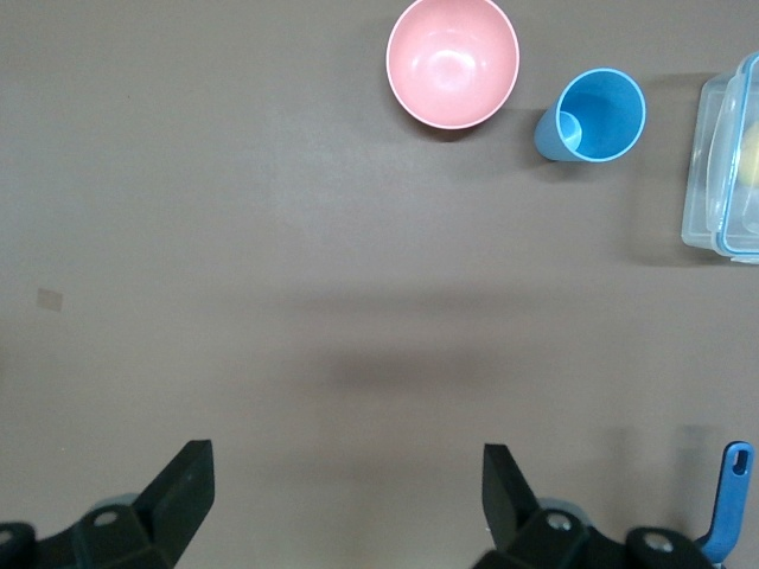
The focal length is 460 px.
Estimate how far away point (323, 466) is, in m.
0.583
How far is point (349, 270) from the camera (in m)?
0.545
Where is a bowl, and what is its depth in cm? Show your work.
Location: (452, 62)
Edge pixels: (387, 64), (518, 64)
Size in pixels = 518 − 387 = 131 px
Actual size ≈ 13.4 cm
Distance = focal length × actual size / size in pixels = 460 × 13.4 / 131 = 47.1 cm
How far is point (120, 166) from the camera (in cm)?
52.8
